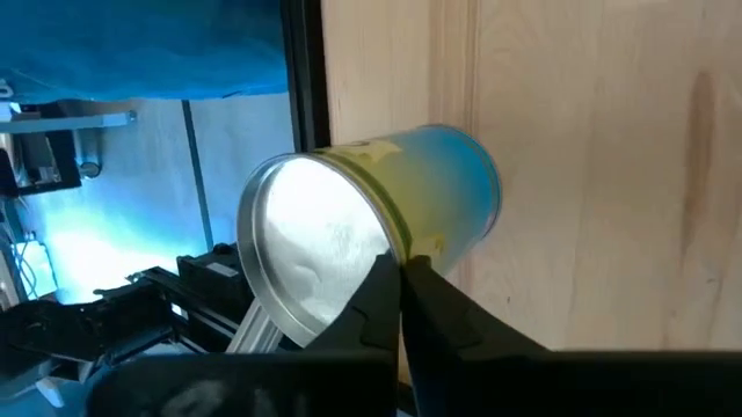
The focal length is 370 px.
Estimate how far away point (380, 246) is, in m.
0.111
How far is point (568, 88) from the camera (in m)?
0.137
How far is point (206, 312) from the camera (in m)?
0.353
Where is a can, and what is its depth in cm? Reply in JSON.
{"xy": [395, 192], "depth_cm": 10.6}
